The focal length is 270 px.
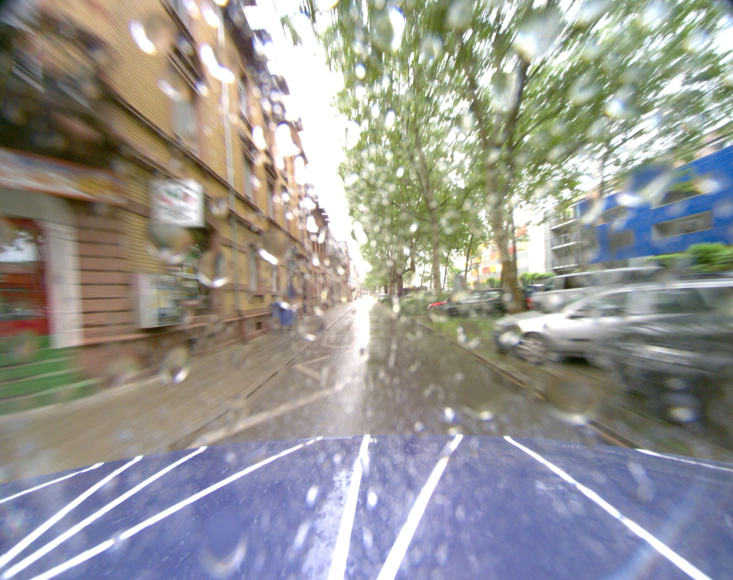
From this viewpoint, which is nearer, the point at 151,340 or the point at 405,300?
the point at 151,340

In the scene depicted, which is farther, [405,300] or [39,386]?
[405,300]

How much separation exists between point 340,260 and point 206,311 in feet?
130

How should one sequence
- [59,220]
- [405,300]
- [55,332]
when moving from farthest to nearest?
1. [405,300]
2. [55,332]
3. [59,220]

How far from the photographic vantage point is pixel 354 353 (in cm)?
769

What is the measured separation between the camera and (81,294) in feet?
14.5

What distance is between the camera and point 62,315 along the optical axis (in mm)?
4417

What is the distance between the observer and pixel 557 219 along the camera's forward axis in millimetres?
37138

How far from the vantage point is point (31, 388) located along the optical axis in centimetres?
388

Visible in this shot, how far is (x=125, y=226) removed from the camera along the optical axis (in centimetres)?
509

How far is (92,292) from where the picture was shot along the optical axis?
4535mm

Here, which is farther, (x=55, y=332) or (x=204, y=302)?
(x=204, y=302)

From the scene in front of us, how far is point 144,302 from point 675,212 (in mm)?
37378

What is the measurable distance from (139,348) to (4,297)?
3.61 metres

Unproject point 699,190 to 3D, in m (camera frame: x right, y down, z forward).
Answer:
(25.56, -7.57, 21.05)

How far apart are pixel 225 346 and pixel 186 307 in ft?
5.65

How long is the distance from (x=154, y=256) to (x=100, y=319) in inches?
63.3

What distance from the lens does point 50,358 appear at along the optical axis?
173 inches

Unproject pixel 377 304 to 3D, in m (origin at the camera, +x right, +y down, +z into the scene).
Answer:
(0.92, 1.17, 22.20)

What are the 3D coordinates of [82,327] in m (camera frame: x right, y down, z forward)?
(-4.59, 0.61, 4.41)

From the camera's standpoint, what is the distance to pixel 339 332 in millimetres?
12501

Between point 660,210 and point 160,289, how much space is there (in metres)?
35.6

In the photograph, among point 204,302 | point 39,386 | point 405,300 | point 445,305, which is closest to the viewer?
point 39,386
